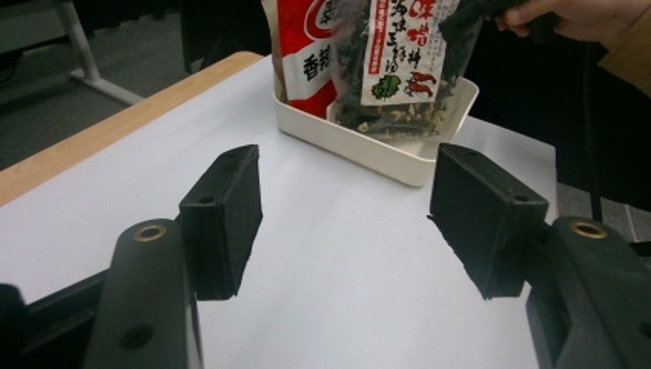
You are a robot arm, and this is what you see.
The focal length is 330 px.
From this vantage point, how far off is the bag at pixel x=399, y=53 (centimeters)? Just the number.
36.9
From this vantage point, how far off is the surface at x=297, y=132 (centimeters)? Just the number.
43.4
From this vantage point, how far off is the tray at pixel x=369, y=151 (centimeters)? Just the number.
39.2
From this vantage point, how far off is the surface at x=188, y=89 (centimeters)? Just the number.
53.5
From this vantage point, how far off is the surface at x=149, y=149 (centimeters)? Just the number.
39.7
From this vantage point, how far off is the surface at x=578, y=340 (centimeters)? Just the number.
5.6
